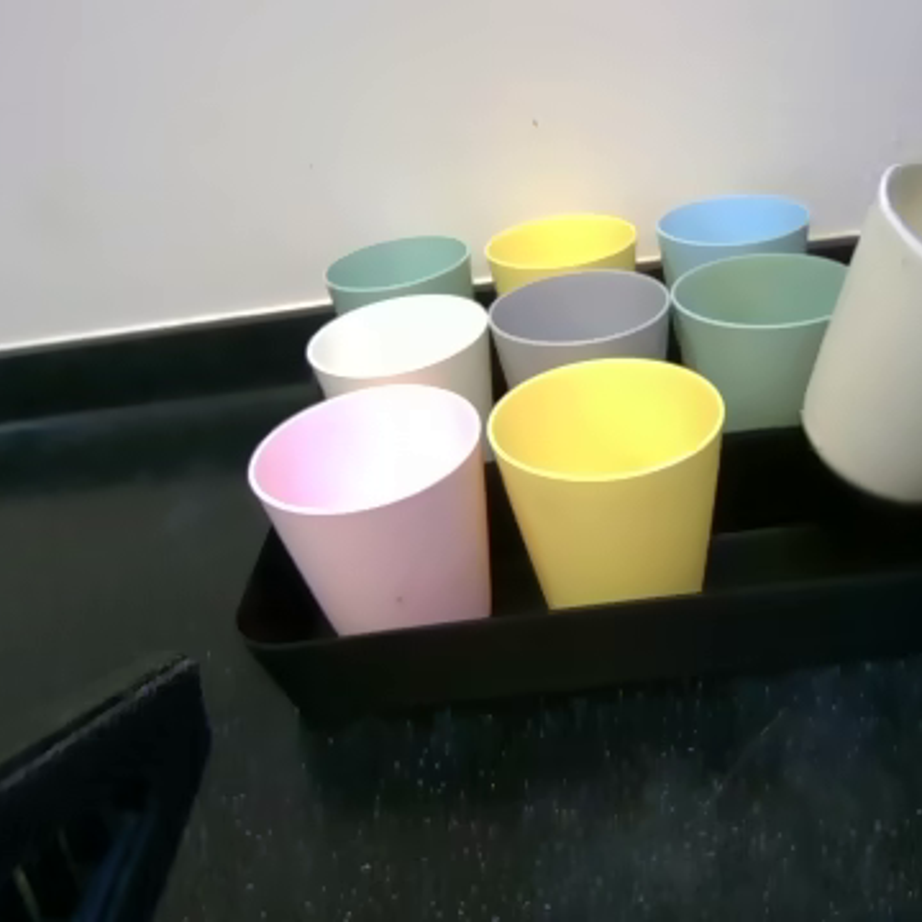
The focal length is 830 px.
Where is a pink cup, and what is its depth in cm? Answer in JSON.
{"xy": [364, 469], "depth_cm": 29.9}
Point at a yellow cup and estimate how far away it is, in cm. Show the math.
Pixel: (605, 426)
Opposite edges: (599, 359), (627, 599)
Span in the image = sqrt((627 - 599)^2 + (599 - 359)^2) = 242 px
Real span ≈ 8.3 cm
Distance = focal length * real span / span in the image = 830 * 8.3 / 242 = 28.5 cm
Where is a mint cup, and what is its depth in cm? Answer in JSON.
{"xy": [754, 303], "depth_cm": 35.7}
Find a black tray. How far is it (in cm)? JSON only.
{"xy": [856, 577], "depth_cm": 25.2}
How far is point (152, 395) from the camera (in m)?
0.497
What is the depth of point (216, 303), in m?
0.480
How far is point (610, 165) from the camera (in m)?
0.447
